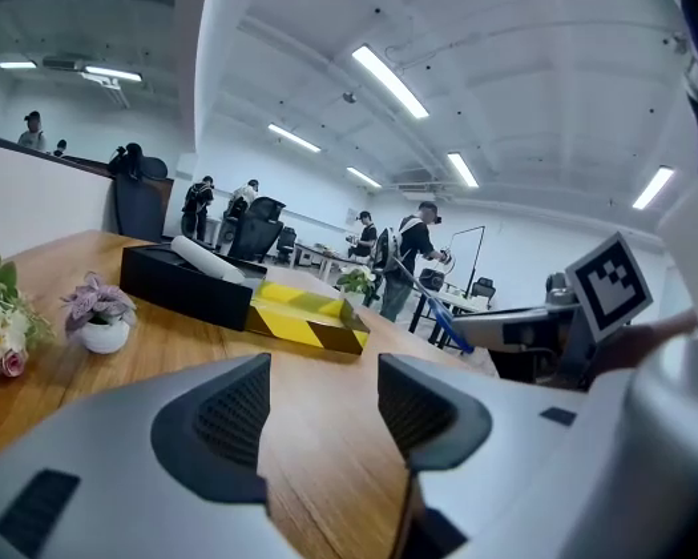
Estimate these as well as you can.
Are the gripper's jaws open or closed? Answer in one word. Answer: Open
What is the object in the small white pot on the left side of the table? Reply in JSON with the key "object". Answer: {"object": "potted plant"}
Which is nearer in depth, the spot at [273, 180] or the box near [189, 285]? Answer in a sentence. Answer: Pretty sure it's the box near [189, 285].
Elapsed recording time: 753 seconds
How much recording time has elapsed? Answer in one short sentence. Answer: The elapsed recording time is 753 seconds.
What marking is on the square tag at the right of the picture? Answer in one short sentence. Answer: It has a black and white blocky pattern, like a fiducial marker.
I'm trying to tell which is farther from the camera, the spot at [196, 117] or the spot at [222, 261]. Tell me briefly. Answer: the spot at [196, 117]
Out of the spot at [241, 177] and the spot at [277, 443], which is closer in? Answer in a sentence. Answer: The nearer one is the spot at [277, 443].
